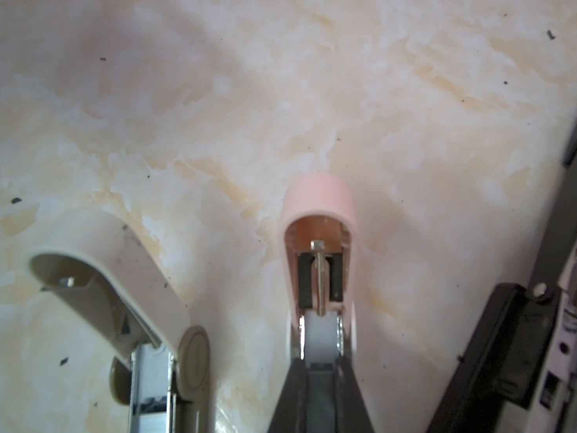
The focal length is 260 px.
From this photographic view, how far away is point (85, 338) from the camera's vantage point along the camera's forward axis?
13.6 cm

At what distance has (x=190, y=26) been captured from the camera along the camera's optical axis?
20.0 cm

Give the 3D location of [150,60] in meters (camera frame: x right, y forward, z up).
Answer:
(-0.092, 0.193, 0.099)

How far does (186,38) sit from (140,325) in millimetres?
182

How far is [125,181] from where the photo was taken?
6.40 inches

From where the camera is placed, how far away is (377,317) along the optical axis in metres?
0.120

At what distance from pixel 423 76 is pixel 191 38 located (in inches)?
6.34

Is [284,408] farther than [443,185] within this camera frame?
No

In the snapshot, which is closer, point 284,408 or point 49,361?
point 284,408

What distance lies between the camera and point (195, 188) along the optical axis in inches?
6.12

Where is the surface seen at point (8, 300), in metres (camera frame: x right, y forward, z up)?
(-0.139, 0.147, -0.040)

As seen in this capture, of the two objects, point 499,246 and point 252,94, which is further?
point 252,94

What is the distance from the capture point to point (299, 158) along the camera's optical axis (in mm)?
153

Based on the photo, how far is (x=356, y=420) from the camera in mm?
62

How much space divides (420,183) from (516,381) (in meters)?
0.091

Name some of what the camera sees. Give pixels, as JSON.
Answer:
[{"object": "open pink stapler", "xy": [320, 207]}]

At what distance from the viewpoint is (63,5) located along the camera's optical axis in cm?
22.2

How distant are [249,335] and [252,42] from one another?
17.7 centimetres
